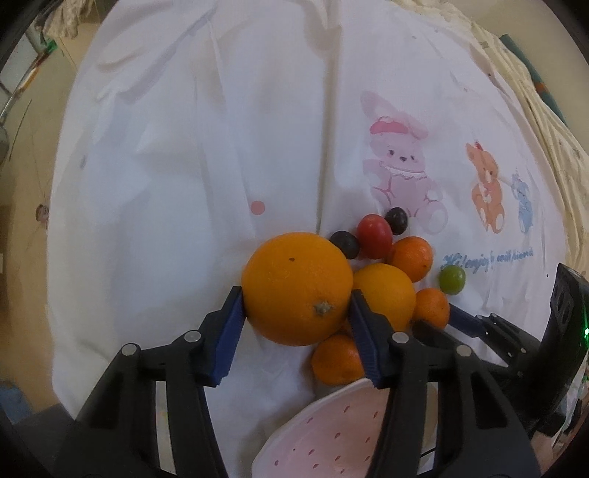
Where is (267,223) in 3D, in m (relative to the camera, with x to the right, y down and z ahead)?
(-0.020, -0.009, 0.159)

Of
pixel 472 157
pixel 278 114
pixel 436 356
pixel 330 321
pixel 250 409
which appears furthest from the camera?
pixel 472 157

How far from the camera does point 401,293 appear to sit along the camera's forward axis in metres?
0.142

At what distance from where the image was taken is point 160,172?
0.430 ft

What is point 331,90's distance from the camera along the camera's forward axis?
18.3 cm

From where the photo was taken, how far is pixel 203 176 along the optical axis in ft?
0.469

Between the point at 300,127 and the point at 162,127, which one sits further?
the point at 300,127

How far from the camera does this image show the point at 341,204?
0.584ft

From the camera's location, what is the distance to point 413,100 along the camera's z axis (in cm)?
22.3

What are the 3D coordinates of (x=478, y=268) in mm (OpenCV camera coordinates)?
(226, 40, 214)

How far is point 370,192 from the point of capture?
0.631 feet

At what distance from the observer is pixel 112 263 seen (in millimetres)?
105

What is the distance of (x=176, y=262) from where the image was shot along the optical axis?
13.0cm

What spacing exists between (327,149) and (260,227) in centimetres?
8.6

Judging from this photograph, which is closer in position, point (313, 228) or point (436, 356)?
point (436, 356)

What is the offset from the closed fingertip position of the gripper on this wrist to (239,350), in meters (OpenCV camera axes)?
(-0.039, 0.043, 0.007)

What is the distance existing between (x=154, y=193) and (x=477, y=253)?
0.336m

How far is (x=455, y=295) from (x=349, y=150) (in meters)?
0.195

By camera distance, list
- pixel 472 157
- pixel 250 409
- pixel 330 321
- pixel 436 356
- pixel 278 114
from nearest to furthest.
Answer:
pixel 436 356 → pixel 330 321 → pixel 250 409 → pixel 278 114 → pixel 472 157

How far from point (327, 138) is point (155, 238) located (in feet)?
0.504

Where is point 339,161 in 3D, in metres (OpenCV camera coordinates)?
(0.036, -0.063, 0.180)

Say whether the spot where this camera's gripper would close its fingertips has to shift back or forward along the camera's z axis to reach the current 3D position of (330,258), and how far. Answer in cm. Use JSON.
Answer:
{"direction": "back", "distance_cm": 1.8}

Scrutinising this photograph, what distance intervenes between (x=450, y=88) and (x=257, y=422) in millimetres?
495

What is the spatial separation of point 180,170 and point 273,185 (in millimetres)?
68

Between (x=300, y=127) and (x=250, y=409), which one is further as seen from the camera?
(x=300, y=127)

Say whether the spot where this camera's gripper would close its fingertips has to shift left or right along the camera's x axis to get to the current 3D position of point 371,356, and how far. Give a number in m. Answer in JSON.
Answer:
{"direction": "right", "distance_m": 0.027}

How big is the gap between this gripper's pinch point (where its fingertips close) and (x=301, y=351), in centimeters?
5.7
